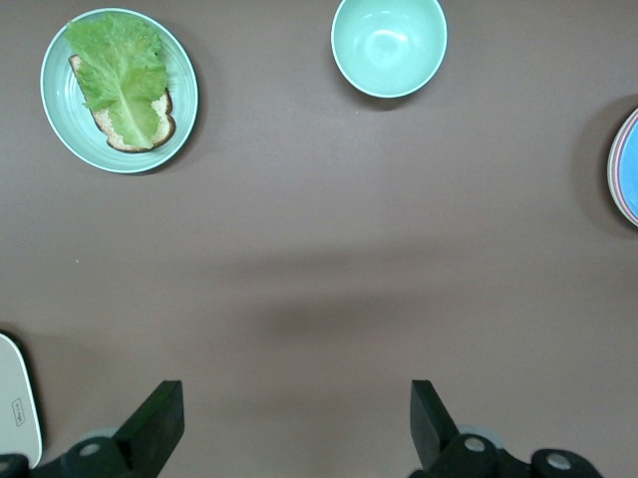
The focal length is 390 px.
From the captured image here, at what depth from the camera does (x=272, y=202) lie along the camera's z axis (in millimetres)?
528

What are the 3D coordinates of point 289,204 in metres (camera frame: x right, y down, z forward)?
(-0.044, -0.053, 0.528)

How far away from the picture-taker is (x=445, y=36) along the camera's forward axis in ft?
1.454

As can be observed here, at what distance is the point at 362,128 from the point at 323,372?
35.1 centimetres

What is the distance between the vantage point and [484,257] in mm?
538

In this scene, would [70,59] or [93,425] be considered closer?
[70,59]

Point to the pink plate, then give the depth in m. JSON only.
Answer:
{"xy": [611, 163], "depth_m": 0.490}

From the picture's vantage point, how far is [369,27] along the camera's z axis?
48.0 cm

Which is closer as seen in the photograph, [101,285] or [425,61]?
[425,61]

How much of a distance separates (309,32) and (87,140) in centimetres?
32.6

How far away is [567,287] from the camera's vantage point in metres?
0.544

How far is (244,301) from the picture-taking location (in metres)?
0.551

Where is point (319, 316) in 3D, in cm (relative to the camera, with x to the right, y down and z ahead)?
(-0.4, 10.4, 55.3)

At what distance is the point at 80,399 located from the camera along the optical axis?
0.583 meters

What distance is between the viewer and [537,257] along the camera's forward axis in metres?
0.537

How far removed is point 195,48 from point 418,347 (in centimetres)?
50.9

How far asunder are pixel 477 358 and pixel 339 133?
1.241 ft
